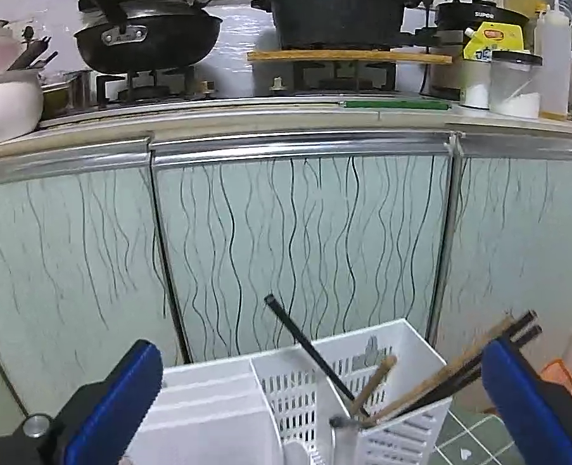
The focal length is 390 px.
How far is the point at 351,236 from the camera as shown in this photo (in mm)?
597

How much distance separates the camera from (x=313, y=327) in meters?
0.658

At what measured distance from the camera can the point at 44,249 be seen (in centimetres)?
55.6

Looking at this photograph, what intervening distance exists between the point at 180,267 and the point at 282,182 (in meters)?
0.205

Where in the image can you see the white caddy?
[294,439]

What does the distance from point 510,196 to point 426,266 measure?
191mm

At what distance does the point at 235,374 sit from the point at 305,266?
1.143 ft

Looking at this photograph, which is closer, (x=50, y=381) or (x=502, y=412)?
(x=502, y=412)

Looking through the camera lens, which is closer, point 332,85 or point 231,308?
point 231,308

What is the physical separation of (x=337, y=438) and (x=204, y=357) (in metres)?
0.474

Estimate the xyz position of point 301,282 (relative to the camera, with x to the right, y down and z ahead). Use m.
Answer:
(0.024, 0.081, 0.622)

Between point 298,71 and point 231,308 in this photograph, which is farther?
point 298,71

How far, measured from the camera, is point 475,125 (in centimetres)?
53.7

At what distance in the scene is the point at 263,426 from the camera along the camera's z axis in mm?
233

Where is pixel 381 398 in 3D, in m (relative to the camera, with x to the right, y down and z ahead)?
(0.090, 0.160, 0.343)

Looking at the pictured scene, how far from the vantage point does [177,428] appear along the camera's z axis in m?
0.219

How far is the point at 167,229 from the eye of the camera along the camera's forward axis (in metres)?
0.567

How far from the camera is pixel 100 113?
1.900ft
